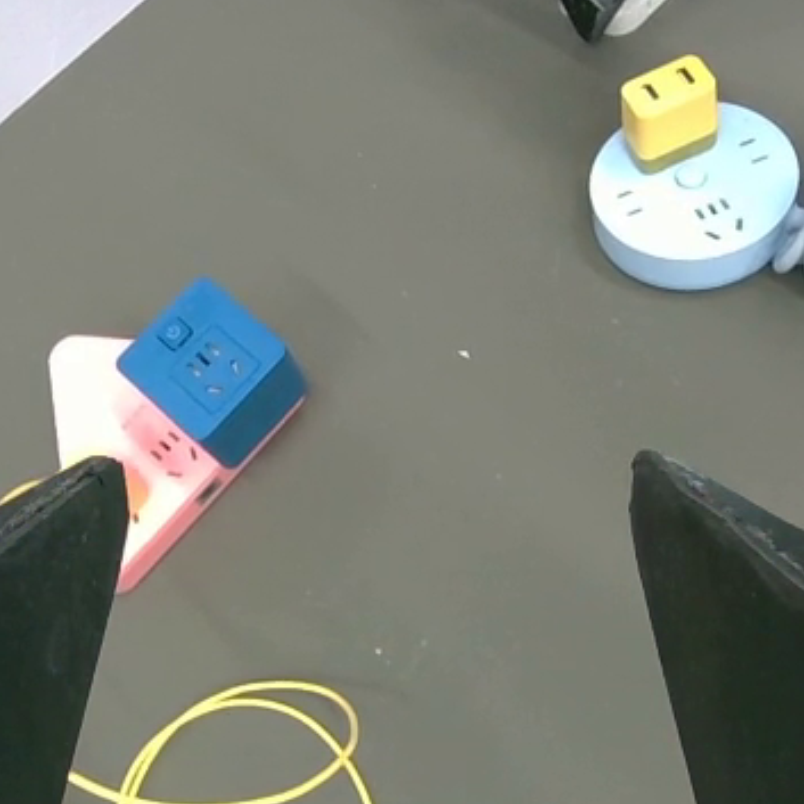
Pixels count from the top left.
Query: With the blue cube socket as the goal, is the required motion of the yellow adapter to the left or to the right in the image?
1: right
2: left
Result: 2
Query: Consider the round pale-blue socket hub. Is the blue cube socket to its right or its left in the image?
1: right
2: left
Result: 2
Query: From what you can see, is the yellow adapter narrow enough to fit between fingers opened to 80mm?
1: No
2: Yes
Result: 2
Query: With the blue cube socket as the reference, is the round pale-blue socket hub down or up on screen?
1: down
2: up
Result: 2
